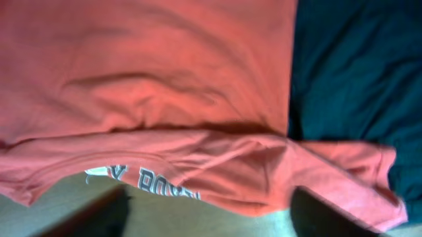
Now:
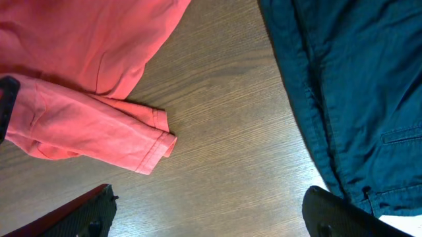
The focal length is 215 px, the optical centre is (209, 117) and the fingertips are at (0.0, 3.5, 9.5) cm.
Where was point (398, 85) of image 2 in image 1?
[358, 124]
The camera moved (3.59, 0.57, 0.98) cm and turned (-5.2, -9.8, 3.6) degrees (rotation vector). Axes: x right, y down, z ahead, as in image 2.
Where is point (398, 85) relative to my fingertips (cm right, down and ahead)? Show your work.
Same point in image 1: (358, 124)
Lens distortion: small
With the camera's turn undone = (358, 124) rotated by (5.2, 9.8, -3.6) degrees = (421, 92)
Disparity in x = 421 - 398 = 23 px
Pixels from centre = 421 - 209 = 212 px
Depth = (focal length * move right - pixels from centre * move ahead) / disparity = (215 * 3.59 - 212 * 0.98) / 23 = (771.85 - 207.76) / 23 = 564.09 / 23 = 24.5 cm
Right of the camera: about 21.9 cm
Down from the camera: about -3.7 cm
From the fingertips = (right, down, depth) - fingertips = (21.9, -3.7, 24.5) - (0.0, 3.5, 9.5) = (21.9, -7.2, 15.0) cm
Would the fingertips close on that exact spot? no
